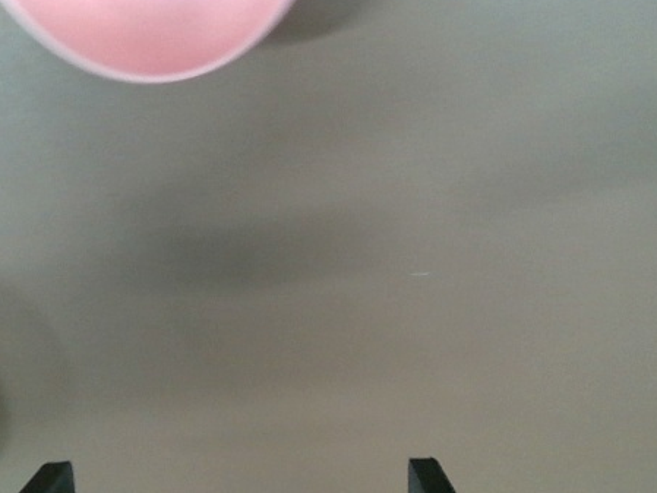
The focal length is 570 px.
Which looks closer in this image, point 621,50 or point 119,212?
point 621,50

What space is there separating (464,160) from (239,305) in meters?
0.151

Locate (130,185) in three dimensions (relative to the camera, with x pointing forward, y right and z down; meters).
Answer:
(0.306, -0.109, -0.034)

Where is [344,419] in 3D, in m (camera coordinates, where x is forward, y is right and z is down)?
(0.368, 0.010, 0.113)

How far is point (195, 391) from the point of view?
371 mm

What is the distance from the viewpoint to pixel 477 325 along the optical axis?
0.324 meters

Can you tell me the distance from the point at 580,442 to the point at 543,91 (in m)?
0.217

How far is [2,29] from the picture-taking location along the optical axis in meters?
0.273

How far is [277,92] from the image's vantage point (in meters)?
0.276

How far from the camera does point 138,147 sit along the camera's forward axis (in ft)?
0.969

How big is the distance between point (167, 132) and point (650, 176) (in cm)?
23.7

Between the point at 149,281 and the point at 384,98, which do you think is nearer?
the point at 384,98

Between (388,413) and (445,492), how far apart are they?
238 millimetres

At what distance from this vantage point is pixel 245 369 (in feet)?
1.174

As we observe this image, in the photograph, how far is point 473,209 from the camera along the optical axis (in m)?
0.294

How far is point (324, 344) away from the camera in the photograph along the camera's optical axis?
34.2cm

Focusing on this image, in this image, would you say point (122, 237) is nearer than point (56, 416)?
Yes

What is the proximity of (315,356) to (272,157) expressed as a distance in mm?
128

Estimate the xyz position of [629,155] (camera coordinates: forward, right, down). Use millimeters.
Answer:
(275, 140, -42)

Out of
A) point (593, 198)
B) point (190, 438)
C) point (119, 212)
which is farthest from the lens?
point (190, 438)

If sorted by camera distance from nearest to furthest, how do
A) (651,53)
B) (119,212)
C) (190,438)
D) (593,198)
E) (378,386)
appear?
(651,53) → (593,198) → (119,212) → (378,386) → (190,438)

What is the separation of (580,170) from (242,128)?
0.542 ft

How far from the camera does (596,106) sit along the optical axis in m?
0.267
